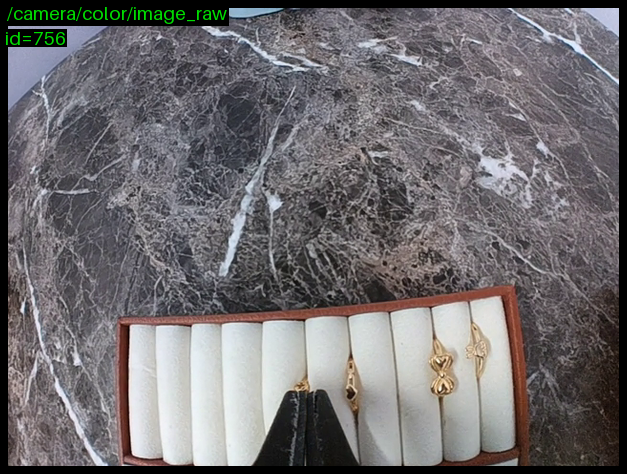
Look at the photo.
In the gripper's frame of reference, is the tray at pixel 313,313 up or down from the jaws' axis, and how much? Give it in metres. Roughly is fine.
up by 0.02 meters

